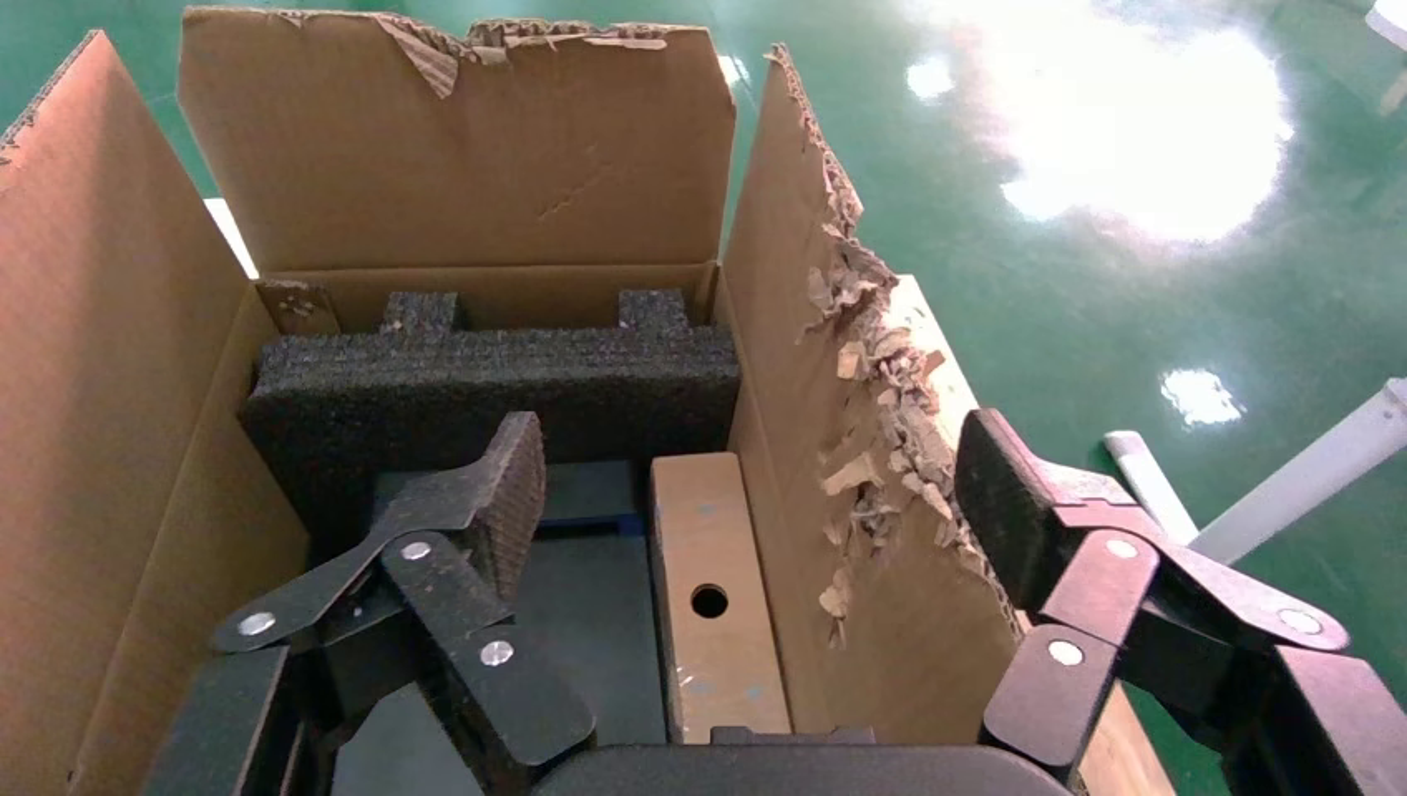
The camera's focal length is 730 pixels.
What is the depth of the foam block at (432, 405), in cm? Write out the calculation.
True span ≈ 27.7 cm
Opposite edges: (260, 452), (720, 328)
Apparent span = √((720 - 260)² + (452 - 328)²) = 476 px
Depth = focal length · true span / apparent span = 730 · 27.7 / 476 = 42.5 cm
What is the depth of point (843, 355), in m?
0.28
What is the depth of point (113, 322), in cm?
29.8
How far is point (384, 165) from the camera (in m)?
0.39
